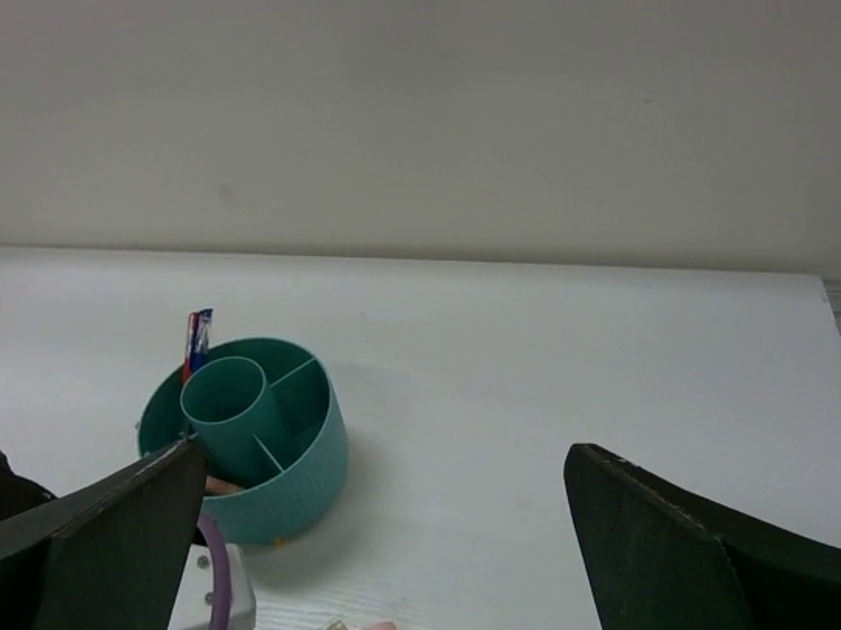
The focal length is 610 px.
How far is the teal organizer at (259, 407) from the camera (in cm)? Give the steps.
Actual size: about 14.3 cm
Opposite edges: (195, 372), (329, 506)
Apparent size = sqrt((329 - 195)^2 + (506 - 372)^2) = 190 px
Depth = focal length * actual size / apparent size = 610 * 14.3 / 190 = 45.9 cm
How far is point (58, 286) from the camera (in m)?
0.755
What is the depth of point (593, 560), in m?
0.129
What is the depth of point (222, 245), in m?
0.741
